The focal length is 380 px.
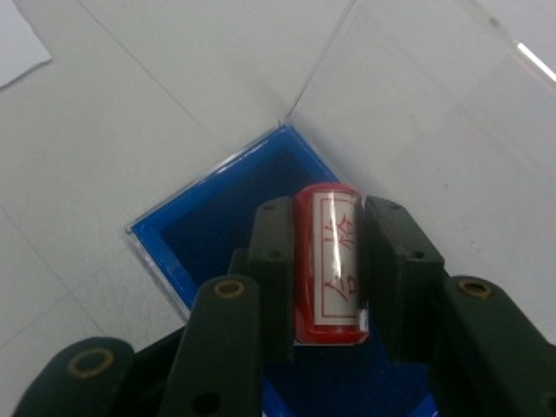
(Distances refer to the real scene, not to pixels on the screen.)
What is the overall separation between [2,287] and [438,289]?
17.2 centimetres

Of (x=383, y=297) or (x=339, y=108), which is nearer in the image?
(x=383, y=297)

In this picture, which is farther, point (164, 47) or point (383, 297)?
point (164, 47)

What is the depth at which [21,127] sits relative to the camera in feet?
0.601

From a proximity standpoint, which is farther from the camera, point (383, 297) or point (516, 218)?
point (516, 218)

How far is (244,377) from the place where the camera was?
5.0 centimetres

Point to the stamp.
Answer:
[329,261]

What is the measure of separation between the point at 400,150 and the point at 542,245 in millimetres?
86

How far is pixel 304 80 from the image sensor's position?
201 millimetres

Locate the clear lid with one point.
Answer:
[483, 148]

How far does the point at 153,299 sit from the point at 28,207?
7.0 centimetres

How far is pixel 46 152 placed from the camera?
180 millimetres

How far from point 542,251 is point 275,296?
0.557 ft

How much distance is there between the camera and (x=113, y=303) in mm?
163

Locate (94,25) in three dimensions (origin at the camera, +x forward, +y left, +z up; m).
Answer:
(0.203, 0.097, 0.097)

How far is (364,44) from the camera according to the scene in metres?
0.211

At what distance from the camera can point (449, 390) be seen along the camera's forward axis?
67mm

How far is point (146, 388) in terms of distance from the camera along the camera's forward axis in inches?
2.52

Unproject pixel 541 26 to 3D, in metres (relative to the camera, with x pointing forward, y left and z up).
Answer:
(0.225, -0.164, 0.113)
